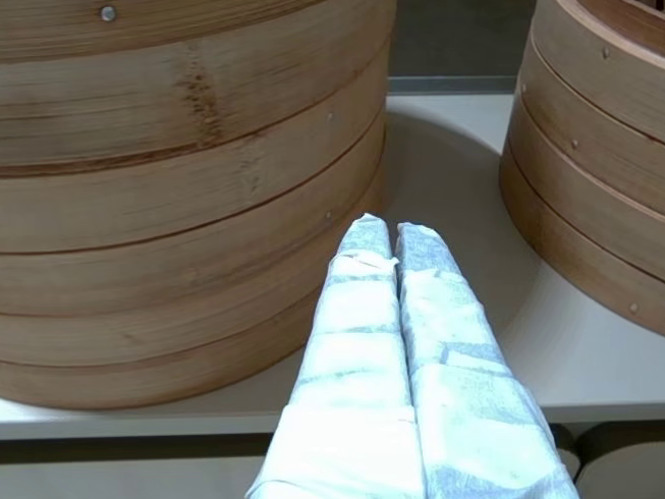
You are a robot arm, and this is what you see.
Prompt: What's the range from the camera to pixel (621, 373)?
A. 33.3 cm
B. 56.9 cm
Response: A

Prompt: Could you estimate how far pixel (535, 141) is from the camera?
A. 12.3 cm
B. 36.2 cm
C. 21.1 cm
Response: B

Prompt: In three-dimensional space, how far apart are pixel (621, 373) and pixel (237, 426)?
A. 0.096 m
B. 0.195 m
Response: B

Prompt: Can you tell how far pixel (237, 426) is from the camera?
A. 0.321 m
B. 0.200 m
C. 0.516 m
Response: A

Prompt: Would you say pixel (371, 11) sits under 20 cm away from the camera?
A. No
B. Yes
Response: A

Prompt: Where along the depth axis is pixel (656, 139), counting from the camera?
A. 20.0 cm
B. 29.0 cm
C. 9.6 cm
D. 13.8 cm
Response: B

